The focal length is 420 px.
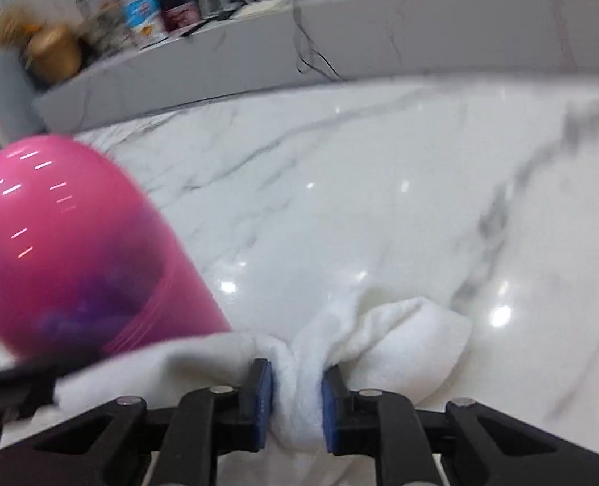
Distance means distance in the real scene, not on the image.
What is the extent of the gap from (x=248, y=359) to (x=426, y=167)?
22.3 centimetres

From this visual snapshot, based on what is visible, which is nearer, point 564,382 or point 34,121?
point 564,382

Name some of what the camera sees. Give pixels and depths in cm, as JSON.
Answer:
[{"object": "bunched white cloth", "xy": [390, 335], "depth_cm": 13.1}]

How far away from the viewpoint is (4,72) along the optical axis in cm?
204.5

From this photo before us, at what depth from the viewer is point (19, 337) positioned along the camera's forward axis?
121mm

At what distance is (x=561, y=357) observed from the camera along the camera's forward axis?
169 millimetres

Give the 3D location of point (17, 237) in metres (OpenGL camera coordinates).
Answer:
(-0.088, 0.003, -0.113)

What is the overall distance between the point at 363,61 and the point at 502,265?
52.53 inches

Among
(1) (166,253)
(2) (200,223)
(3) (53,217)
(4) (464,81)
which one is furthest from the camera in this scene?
(4) (464,81)

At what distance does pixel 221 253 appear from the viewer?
0.300m

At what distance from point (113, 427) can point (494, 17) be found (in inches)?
55.61

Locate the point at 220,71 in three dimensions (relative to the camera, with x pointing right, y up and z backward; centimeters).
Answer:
(-31.5, 69.2, -160.0)

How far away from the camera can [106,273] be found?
129mm

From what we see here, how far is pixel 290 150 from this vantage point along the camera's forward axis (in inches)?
14.67

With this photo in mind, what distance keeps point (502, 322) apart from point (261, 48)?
4.932 feet

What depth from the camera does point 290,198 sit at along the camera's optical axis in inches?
12.61

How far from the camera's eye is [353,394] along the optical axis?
97 millimetres

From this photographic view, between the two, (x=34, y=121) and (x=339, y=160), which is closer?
(x=339, y=160)
